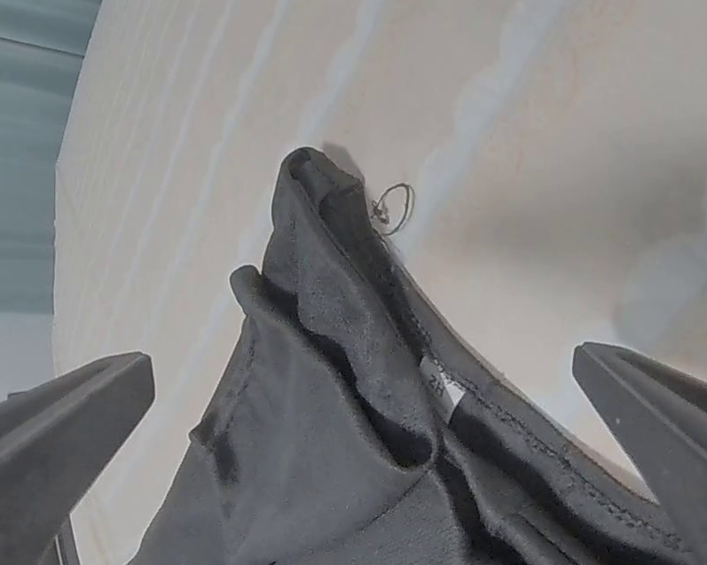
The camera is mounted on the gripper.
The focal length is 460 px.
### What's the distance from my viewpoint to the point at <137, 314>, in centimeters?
About 43.0 cm

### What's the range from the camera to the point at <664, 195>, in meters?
About 0.097 m

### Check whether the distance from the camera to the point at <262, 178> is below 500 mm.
Yes

